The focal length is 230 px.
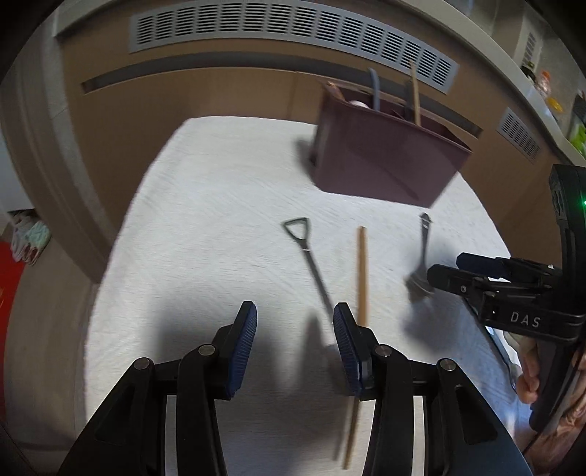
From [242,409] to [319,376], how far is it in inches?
2.15

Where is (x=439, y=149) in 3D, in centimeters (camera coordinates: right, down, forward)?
(15.9, -10.6, 19.1)

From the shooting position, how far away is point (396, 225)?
9.19 inches

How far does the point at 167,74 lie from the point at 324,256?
1.296ft

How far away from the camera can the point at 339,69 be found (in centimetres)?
28.6

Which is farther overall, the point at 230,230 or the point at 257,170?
the point at 257,170

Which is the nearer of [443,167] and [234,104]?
[443,167]

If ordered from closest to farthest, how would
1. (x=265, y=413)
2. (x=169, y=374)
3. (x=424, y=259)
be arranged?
(x=169, y=374), (x=265, y=413), (x=424, y=259)

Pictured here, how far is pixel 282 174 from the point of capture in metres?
0.248

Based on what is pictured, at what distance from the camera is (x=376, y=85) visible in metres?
0.196

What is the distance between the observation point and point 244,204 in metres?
0.208

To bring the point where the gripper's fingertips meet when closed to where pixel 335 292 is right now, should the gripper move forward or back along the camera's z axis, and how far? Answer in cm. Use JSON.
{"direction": "forward", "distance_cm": 4.1}

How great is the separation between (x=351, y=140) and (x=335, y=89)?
6.3cm

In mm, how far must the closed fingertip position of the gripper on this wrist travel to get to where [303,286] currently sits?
40

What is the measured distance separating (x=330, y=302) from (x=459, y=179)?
427mm

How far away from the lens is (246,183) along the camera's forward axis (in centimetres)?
22.7

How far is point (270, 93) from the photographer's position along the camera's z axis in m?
0.318

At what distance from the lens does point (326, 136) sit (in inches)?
7.77

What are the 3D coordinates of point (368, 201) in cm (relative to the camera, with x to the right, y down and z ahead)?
(8.7, -5.3, 24.8)

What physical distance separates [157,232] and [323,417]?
19.4 centimetres

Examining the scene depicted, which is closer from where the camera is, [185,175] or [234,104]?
[185,175]

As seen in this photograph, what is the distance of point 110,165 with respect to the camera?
376 mm

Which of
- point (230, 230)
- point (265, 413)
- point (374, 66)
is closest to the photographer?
point (265, 413)

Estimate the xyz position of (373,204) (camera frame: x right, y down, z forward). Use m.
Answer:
(0.092, -0.049, 0.246)

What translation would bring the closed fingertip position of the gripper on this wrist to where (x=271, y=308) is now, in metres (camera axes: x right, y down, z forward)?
(-0.015, 0.008, 0.024)

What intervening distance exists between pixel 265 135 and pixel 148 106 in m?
0.250

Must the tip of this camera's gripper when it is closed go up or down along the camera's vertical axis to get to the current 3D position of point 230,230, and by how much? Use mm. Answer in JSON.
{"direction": "up", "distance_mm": 49}
